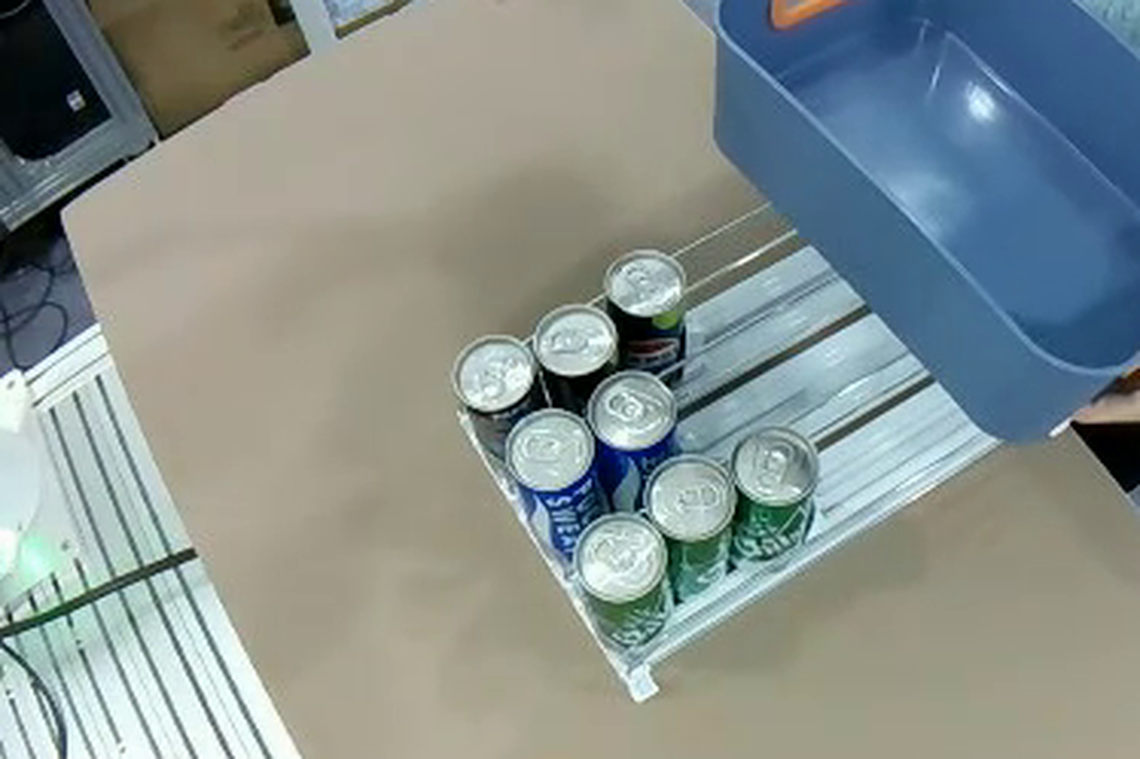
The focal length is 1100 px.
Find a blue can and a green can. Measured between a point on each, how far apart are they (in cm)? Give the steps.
Blue can: at (553, 446), depth ≈ 62.7 cm
Green can: at (620, 553), depth ≈ 60.7 cm
Difference across the image ≈ 7.3 cm
Depth difference = 62.7 - 60.7 = 2.0 cm
Straight-line distance = √(difference across the image² + depth difference²) = √(7.3² + 2.0²) = 7.6 cm
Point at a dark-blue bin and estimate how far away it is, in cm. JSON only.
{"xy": [979, 156], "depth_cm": 60.9}
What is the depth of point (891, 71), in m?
0.628
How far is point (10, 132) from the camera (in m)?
1.685
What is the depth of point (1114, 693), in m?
0.723
